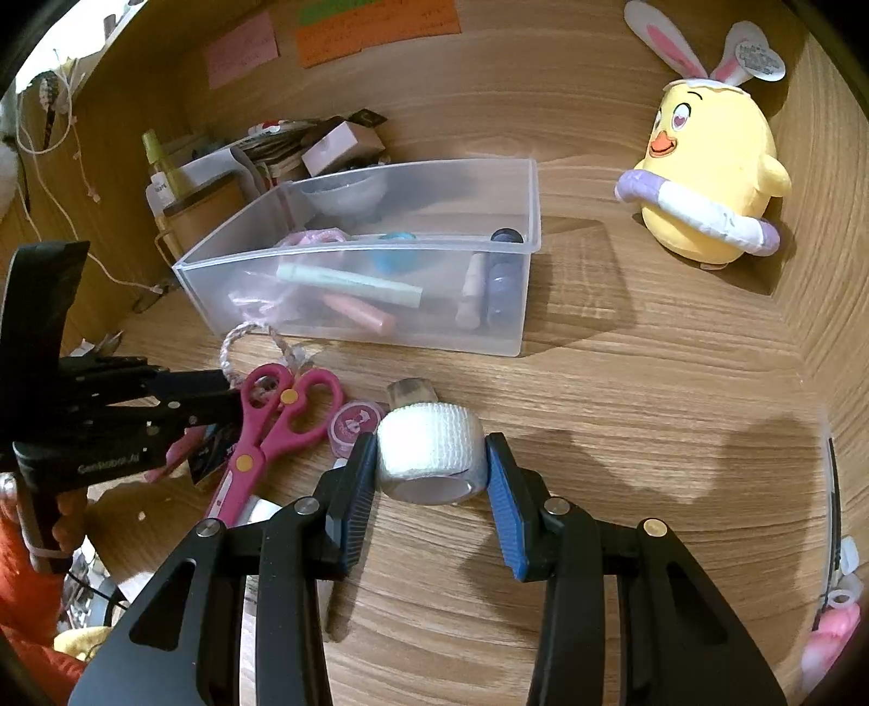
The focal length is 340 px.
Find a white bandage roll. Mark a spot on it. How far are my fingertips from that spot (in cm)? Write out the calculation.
Where the fingertips would meet: pixel (430, 453), depth: about 12.9 cm
White bandage roll: pixel (429, 454), depth: about 9.9 cm
Ahead = object depth - fingertip depth = 9.9 - 12.9 = -3.0 cm
Right of the fingertips: about 0.0 cm
Down from the fingertips: about -0.8 cm
Straight-line distance = sqrt(ahead^2 + right^2 + down^2) = sqrt((-3.0)^2 + 0.0^2 + (-0.8)^2) = 3.1 cm
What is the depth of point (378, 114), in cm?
32.6
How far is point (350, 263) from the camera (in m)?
0.165
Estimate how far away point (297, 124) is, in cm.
29.4
